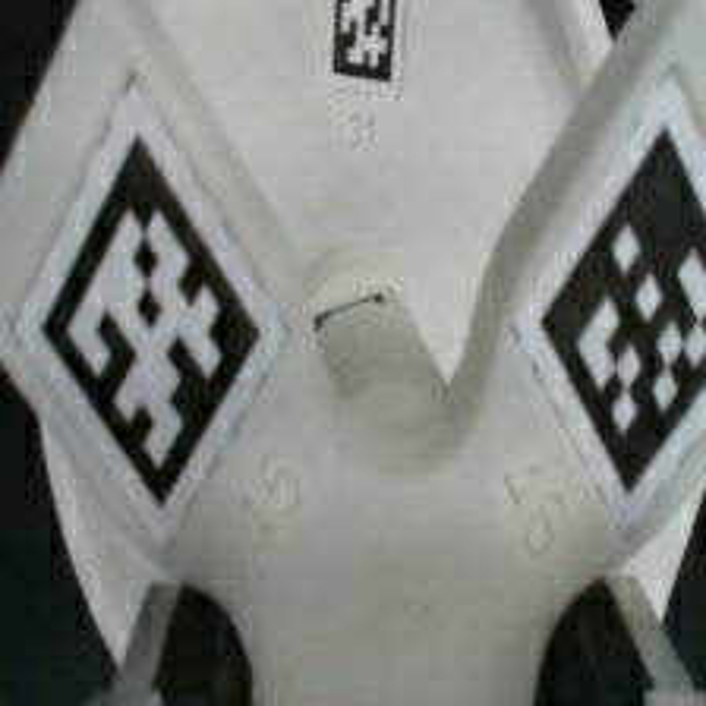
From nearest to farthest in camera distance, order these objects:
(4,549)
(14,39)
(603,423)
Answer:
(603,423)
(14,39)
(4,549)

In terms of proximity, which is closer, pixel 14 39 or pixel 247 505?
pixel 247 505

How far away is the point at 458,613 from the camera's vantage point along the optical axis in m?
0.064

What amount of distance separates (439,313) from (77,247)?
141mm

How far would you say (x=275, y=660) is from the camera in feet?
0.215

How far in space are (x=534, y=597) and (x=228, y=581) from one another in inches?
1.53

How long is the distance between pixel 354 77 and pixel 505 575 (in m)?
0.124

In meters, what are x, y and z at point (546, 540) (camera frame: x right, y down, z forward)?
(0.023, 0.013, 0.062)

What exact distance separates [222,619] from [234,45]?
0.125 metres

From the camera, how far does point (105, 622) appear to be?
0.563ft

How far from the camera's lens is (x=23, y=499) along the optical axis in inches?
7.09

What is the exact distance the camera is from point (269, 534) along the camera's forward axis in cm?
6.1

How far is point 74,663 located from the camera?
0.627ft

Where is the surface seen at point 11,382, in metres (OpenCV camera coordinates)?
(-0.121, 0.007, 0.174)

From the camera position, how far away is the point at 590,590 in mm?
65

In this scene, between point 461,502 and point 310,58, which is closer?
point 461,502

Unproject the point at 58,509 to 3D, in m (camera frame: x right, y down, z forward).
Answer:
(-0.099, 0.030, 0.165)

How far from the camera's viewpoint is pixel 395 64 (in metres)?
0.166

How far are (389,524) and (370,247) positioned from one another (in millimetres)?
118

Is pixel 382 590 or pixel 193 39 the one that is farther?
pixel 193 39

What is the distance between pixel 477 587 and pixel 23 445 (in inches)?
6.92

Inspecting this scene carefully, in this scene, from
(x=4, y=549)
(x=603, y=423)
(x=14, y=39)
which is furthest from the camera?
(x=4, y=549)

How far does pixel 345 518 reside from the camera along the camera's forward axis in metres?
0.061
